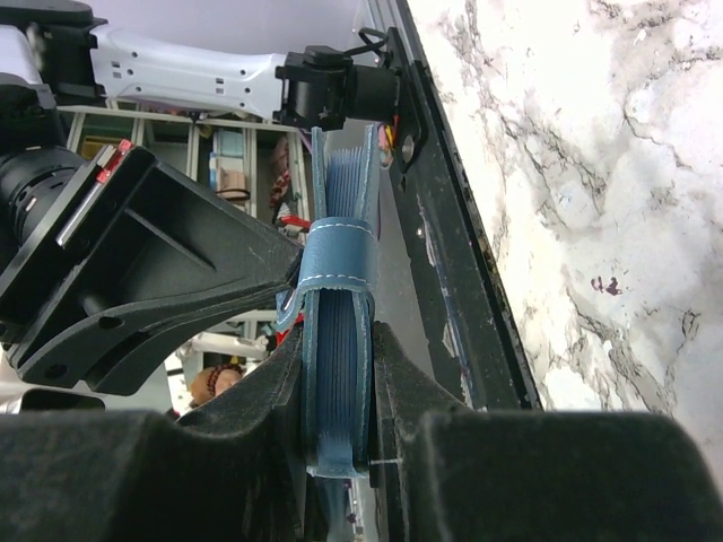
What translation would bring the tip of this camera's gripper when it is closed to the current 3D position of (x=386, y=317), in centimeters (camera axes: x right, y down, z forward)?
(3.6, 4.0, 45.6)

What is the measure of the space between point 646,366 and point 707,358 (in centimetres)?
3.2

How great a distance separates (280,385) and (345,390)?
0.77 inches

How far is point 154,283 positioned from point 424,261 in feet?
1.13

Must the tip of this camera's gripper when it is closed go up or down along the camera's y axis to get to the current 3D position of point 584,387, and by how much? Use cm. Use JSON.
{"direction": "down", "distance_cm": 4.9}

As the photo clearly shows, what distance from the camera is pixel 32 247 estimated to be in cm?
17.0

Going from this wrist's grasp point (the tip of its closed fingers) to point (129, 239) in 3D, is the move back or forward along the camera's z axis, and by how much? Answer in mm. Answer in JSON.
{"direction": "forward", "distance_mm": 28}

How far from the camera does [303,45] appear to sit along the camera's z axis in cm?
77.4

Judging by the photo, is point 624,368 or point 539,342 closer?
point 624,368

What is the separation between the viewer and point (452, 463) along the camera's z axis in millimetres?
36

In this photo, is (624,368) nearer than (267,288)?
No

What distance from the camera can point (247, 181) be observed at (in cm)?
255.9

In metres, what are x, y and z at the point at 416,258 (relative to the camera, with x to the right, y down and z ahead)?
(0.058, -0.018, 0.505)

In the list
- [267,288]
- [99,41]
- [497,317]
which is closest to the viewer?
[267,288]

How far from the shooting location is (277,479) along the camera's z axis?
8.5cm

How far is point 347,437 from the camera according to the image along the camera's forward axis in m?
0.10

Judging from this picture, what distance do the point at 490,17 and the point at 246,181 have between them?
7.742ft

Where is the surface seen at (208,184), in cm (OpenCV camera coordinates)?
(-90.9, -52.1, 256.2)

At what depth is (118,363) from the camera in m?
0.19

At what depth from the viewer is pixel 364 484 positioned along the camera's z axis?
70.8cm

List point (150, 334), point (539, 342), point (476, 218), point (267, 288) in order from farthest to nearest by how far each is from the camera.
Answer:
point (476, 218), point (539, 342), point (150, 334), point (267, 288)

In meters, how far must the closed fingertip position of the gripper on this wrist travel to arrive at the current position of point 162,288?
0.08

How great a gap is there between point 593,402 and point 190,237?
23.7cm

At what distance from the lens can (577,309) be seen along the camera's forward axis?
269 mm

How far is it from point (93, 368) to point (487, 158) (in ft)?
1.03

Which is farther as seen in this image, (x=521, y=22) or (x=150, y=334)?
(x=521, y=22)

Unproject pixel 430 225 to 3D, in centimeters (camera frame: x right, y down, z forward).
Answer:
(7.0, -5.2, 47.2)
